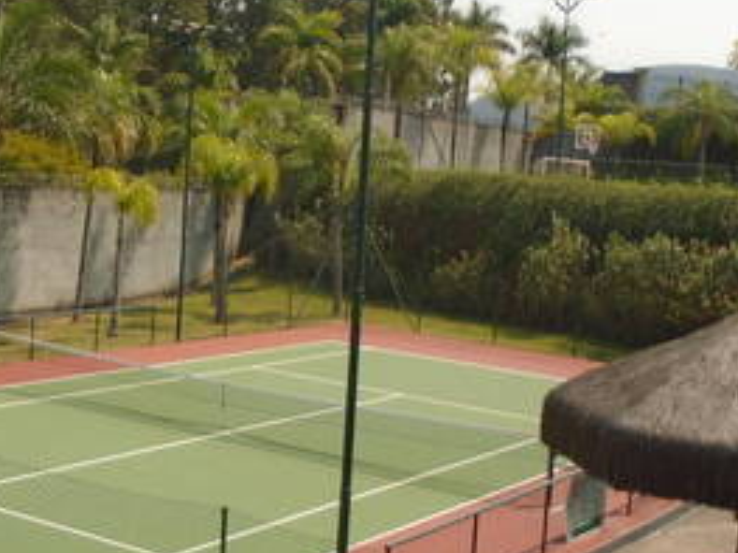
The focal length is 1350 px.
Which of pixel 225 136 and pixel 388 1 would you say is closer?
pixel 225 136

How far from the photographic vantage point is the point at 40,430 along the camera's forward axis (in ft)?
74.9

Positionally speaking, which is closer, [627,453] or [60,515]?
[627,453]

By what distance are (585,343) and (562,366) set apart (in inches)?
132

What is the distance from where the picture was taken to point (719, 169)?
53946 mm

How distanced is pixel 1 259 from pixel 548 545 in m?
21.2

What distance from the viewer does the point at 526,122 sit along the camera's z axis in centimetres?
5912

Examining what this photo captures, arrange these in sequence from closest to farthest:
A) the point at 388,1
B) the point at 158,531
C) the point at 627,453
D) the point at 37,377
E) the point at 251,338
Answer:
the point at 627,453
the point at 158,531
the point at 37,377
the point at 251,338
the point at 388,1

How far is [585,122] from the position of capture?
59079mm

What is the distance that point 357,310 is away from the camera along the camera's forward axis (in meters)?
13.0

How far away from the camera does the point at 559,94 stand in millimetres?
62308

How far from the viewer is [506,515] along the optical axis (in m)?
19.2

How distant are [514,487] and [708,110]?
1652 inches

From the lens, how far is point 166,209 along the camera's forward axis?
136ft

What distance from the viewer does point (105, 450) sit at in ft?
71.0

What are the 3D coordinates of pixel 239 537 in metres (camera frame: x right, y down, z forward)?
(-1.68, 3.40, 17.44)

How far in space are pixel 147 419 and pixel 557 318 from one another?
18021 mm

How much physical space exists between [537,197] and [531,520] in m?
22.8

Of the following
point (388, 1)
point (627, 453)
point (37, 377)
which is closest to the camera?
point (627, 453)

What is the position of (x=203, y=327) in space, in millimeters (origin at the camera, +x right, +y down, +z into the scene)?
(-4541, 1386, 36776)

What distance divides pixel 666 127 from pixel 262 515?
1847 inches

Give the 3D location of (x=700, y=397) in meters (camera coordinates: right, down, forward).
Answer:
(3.14, 1.15, 12.84)
